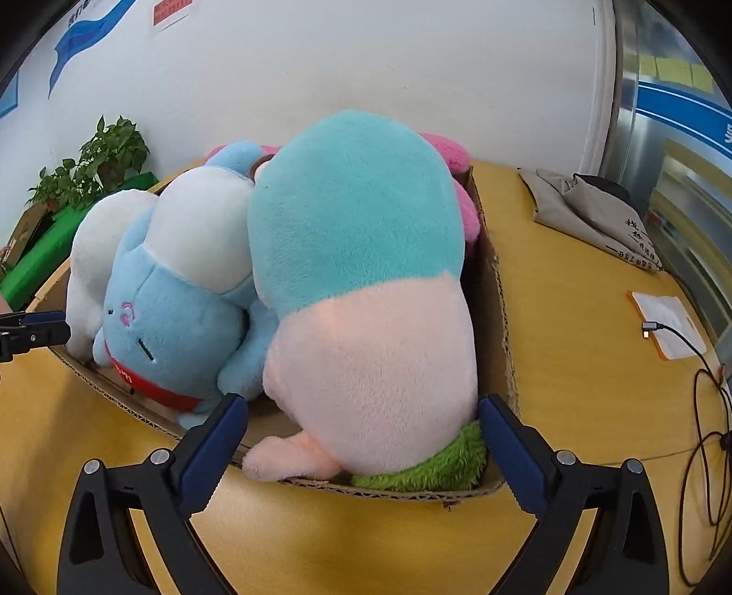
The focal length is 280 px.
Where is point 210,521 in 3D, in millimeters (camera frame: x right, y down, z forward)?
(-114, 160, 134)

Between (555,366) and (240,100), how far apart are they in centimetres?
108.8

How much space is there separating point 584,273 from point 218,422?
493mm

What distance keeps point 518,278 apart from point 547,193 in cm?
34.8

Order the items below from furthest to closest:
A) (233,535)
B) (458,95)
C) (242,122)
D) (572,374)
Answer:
(242,122), (458,95), (572,374), (233,535)

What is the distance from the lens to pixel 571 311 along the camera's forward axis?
0.293 meters

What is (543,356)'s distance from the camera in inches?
9.62

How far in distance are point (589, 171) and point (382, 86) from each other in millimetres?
672

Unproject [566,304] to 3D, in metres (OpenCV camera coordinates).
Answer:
(0.259, 0.005, 0.301)

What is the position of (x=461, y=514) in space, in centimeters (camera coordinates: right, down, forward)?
(6.7, 14.9, 14.6)

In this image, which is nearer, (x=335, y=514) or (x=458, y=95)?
(x=335, y=514)

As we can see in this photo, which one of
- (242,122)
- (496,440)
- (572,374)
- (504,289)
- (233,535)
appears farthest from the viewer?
(242,122)

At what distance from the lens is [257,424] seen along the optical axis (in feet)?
0.639

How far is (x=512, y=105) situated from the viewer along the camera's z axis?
0.581 metres

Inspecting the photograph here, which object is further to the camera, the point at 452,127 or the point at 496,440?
the point at 452,127

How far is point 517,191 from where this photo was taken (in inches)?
23.03

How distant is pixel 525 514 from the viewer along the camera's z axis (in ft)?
0.453

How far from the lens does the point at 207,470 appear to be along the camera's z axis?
0.218 feet

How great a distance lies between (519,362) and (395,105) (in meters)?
0.760

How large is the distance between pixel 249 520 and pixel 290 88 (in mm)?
991

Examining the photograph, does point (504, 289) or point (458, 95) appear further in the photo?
point (458, 95)

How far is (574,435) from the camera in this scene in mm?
179

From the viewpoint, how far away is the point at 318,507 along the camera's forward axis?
0.501 feet
